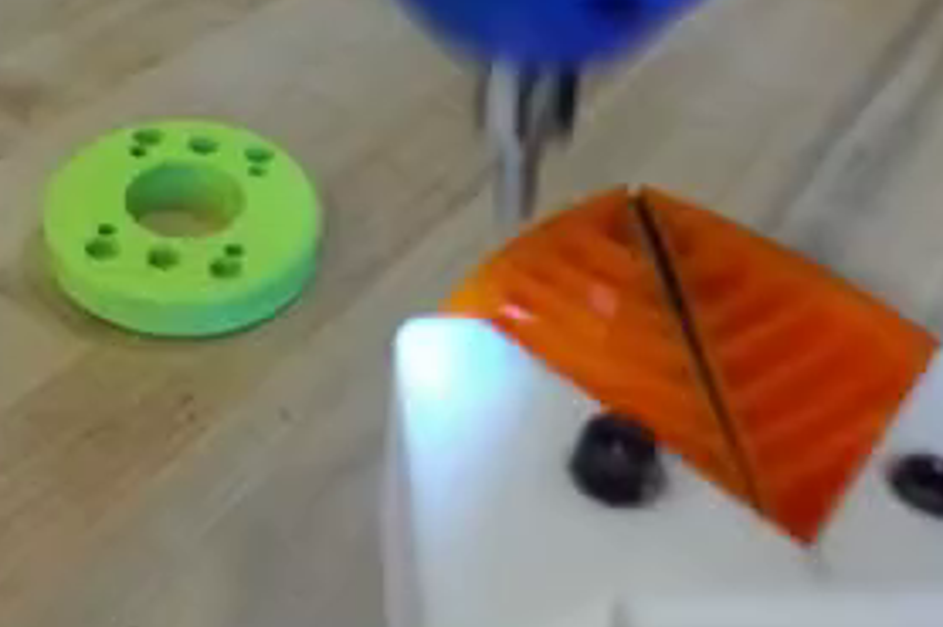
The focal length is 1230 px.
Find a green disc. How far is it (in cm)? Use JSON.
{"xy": [178, 215], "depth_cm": 41.5}
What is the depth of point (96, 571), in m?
0.313
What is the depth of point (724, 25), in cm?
55.9
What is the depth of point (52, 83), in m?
0.474
